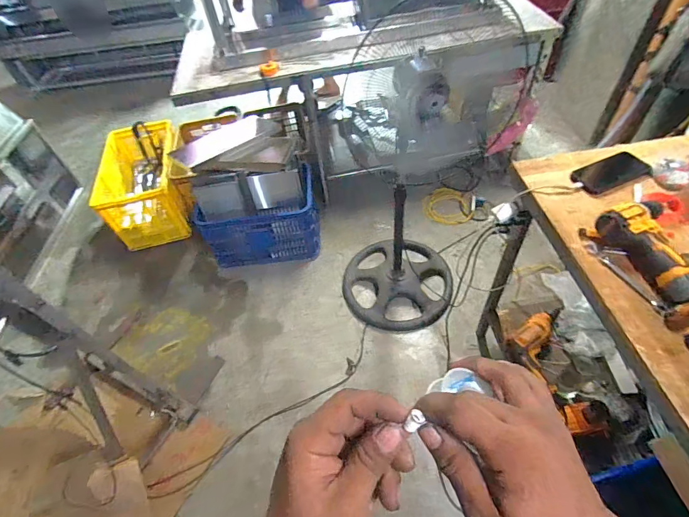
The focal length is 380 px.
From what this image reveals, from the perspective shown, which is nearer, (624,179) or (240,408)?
(624,179)

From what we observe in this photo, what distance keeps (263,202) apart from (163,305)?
68.8 cm

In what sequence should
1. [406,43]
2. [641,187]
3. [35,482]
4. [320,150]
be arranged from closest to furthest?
[641,187] < [35,482] < [406,43] < [320,150]

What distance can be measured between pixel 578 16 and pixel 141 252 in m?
2.729

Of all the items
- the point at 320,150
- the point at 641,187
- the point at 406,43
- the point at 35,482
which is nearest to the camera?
the point at 641,187

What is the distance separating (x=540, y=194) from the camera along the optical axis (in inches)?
33.87

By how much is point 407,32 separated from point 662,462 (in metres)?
1.686

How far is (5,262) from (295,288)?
5.529 ft

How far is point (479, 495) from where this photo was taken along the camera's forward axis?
224mm

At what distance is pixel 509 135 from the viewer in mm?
1872

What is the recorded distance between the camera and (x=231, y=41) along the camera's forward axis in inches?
70.37

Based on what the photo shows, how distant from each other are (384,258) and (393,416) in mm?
1540

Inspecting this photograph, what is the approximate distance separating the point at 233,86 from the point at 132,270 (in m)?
1.046

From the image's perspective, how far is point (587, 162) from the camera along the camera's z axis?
876 mm

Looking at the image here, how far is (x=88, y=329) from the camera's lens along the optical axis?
1.694 meters

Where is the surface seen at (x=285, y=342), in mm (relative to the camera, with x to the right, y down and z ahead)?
(-252, 356, 1602)

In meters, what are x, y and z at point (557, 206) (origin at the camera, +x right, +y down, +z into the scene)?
(0.469, -0.114, 0.831)

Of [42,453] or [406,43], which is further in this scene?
[406,43]

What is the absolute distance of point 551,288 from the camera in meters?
1.350

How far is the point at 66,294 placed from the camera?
74.29 inches

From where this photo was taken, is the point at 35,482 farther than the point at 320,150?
No

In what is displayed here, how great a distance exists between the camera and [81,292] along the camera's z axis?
1870 millimetres

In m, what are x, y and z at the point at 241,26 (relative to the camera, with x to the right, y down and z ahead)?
(-0.592, -1.341, 2.177)
